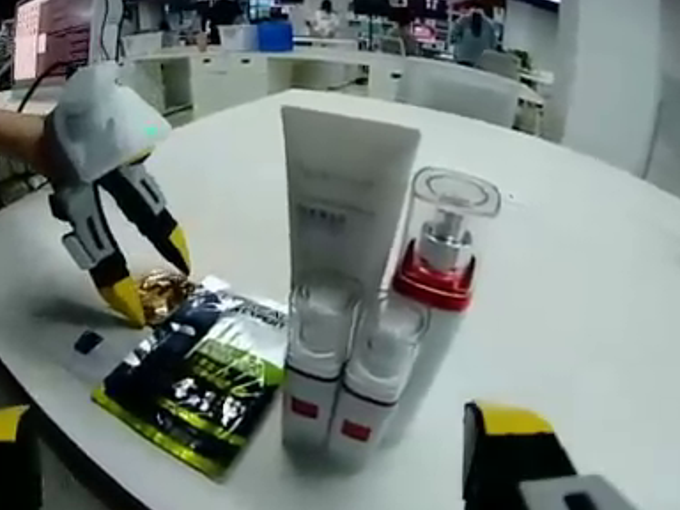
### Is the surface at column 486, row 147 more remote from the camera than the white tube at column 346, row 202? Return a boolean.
true

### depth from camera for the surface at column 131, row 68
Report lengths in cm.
280.4

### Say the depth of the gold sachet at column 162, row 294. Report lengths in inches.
12.1

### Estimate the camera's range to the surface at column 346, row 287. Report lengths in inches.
6.4

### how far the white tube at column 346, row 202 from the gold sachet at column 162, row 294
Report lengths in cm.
22.8

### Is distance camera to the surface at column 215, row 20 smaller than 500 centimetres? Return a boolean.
true

